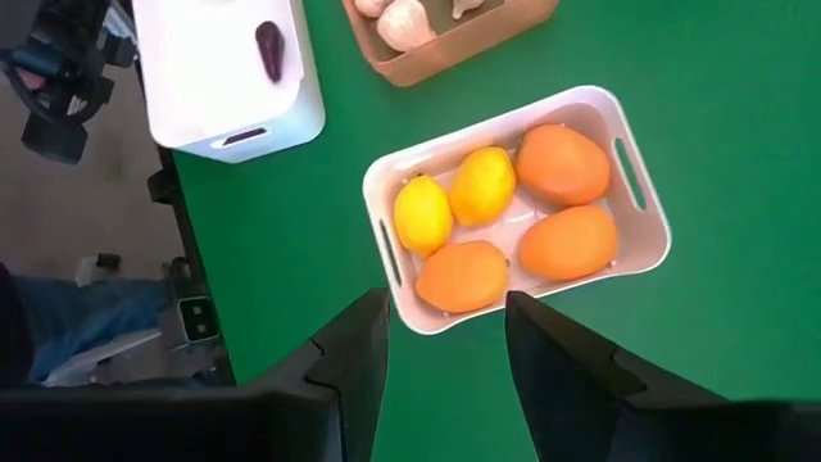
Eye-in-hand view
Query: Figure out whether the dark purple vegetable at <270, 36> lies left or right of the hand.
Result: Should be left.
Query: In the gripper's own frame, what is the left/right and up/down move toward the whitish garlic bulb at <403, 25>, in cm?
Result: The in-plane displacement from the gripper axis to the whitish garlic bulb at <403, 25> amounts to 2.0 cm to the left and 9.9 cm up.
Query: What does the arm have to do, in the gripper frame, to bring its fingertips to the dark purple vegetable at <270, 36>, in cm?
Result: You'd move 13.7 cm to the left, 8.9 cm up and 30.6 cm forward.
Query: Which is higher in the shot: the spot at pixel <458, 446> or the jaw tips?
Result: In the shot, the jaw tips appear higher than the spot at pixel <458, 446>.
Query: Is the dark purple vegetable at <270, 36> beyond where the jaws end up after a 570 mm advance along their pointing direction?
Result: no
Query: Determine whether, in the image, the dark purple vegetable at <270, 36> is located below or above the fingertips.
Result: In the image, the dark purple vegetable at <270, 36> is above the fingertips.
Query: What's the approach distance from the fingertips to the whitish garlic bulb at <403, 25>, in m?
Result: Still 0.317 m.
